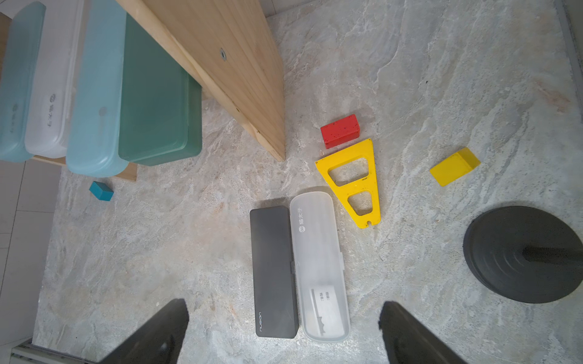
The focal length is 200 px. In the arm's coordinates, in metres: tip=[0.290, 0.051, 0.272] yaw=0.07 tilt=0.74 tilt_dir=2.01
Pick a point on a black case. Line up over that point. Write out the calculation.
Black case: at (274, 271)
Where the gripper would land: (332, 261)
Gap right in the picture ≈ -0.095 m
Gap up in the picture ≈ -0.018 m
Picture right, in the arm's axes = (cos(yaw), sin(yaw)) = (cos(0.07), sin(0.07)) = (0.998, 0.070)
Picture up, in the arm's axes = (-sin(yaw), cos(yaw)) = (-0.070, 0.998)
Move = gap right · picture right + gap up · picture up = -0.095 · (0.998, 0.070) + (-0.018) · (-0.070, 0.998) = (-0.094, -0.025) m
New position = tip + move = (0.290, 0.051) + (-0.094, -0.025) = (0.196, 0.026) m
Distance to move = √((-0.094)² + (-0.025)²) = 0.097 m
Lined up to begin with (within 0.02 m)? 0.097 ≥ 0.02, so no
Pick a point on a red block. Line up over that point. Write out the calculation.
Red block: at (340, 130)
Where the gripper would land: (332, 261)
Gap right in the picture ≈ 0.023 m
Gap up in the picture ≈ 0.196 m
Picture right, in the arm's axes = (cos(yaw), sin(yaw)) = (cos(0.07), sin(0.07)) = (0.998, 0.070)
Picture up, in the arm's axes = (-sin(yaw), cos(yaw)) = (-0.070, 0.998)
Move = gap right · picture right + gap up · picture up = 0.023 · (0.998, 0.070) + 0.196 · (-0.070, 0.998) = (0.009, 0.197) m
New position = tip + move = (0.290, 0.051) + (0.009, 0.197) = (0.299, 0.248) m
Distance to move = √(0.009² + 0.197²) = 0.197 m
Lined up to begin with (within 0.02 m)? 0.197 ≥ 0.02, so no
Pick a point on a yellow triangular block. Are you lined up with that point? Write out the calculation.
Yellow triangular block: at (363, 151)
Where the gripper would land: (332, 261)
Gap right in the picture ≈ 0.057 m
Gap up in the picture ≈ 0.164 m
Picture right, in the arm's axes = (cos(yaw), sin(yaw)) = (cos(0.07), sin(0.07)) = (0.998, 0.070)
Picture up, in the arm's axes = (-sin(yaw), cos(yaw)) = (-0.070, 0.998)
Move = gap right · picture right + gap up · picture up = 0.057 · (0.998, 0.070) + 0.164 · (-0.070, 0.998) = (0.045, 0.168) m
New position = tip + move = (0.290, 0.051) + (0.045, 0.168) = (0.335, 0.219) m
Distance to move = √(0.045² + 0.168²) = 0.174 m
Lined up (within 0.02 m)? 0.174 ≥ 0.02, so no
